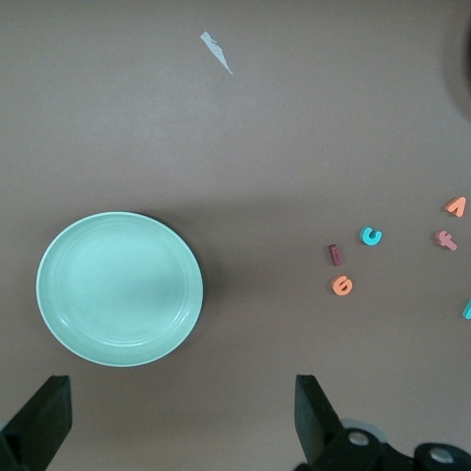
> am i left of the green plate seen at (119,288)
no
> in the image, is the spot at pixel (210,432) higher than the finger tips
no
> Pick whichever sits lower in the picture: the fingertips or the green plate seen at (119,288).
the fingertips
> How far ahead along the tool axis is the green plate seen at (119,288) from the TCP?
31.0 cm
